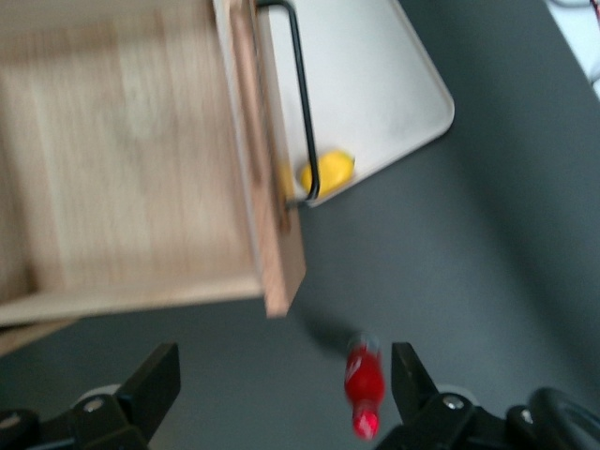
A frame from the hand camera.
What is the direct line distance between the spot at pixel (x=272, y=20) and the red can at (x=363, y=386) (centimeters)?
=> About 52.4 centimeters.
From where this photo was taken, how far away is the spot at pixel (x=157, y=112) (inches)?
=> About 12.7 inches.
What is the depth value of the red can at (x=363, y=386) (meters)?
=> About 0.439 meters.
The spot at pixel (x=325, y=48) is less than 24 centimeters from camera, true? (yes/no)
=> No.
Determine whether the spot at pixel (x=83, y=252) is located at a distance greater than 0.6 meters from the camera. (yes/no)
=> No.
